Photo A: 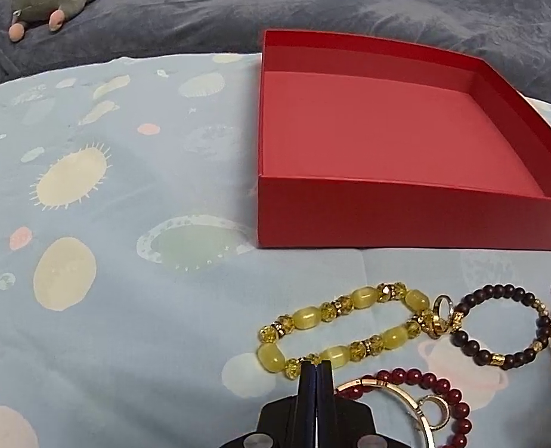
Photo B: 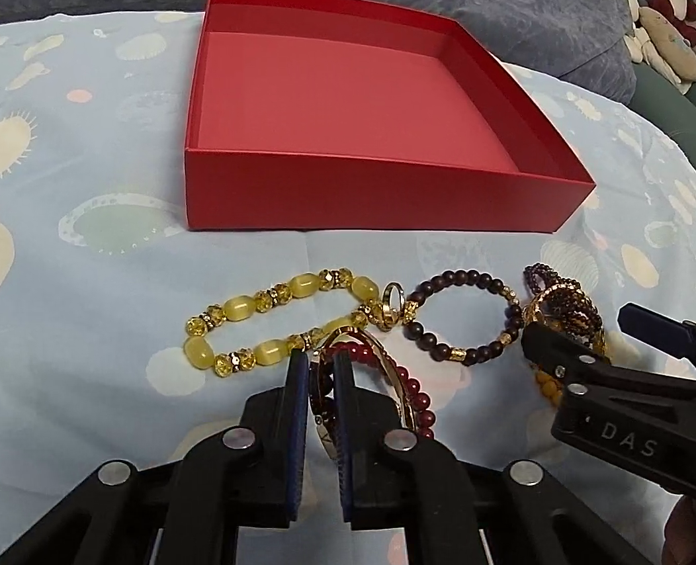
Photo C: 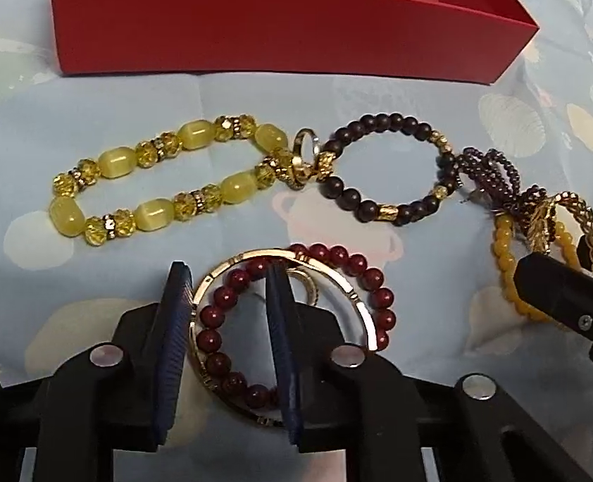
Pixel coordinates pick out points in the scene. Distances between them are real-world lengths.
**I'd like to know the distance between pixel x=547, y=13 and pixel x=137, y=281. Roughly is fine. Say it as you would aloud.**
Forty-four centimetres.

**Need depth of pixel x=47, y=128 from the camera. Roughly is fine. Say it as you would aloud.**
Fourteen centimetres.

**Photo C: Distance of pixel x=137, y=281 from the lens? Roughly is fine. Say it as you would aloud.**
Thirteen centimetres.

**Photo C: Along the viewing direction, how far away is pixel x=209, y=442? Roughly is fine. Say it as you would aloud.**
Twelve centimetres.

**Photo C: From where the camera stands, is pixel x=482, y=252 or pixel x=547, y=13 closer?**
Pixel x=482, y=252.

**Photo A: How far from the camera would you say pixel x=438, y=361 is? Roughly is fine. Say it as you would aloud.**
Sixteen centimetres.

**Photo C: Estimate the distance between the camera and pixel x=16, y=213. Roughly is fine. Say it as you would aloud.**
Twelve centimetres.

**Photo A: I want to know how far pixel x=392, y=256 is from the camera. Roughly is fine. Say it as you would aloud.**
Twenty centimetres.

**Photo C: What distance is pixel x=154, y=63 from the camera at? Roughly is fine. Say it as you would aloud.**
Fifteen centimetres.

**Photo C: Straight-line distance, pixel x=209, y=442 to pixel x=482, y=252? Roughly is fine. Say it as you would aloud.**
Thirteen centimetres.

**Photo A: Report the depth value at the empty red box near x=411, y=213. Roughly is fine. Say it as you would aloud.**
Eighteen centimetres.

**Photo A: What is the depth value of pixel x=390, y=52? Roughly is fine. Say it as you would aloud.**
Thirty-three centimetres.

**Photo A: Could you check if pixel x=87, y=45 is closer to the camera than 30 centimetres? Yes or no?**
No.

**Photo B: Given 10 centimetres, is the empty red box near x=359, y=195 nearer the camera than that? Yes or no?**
No.

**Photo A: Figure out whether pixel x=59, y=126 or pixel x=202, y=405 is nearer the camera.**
Pixel x=202, y=405.

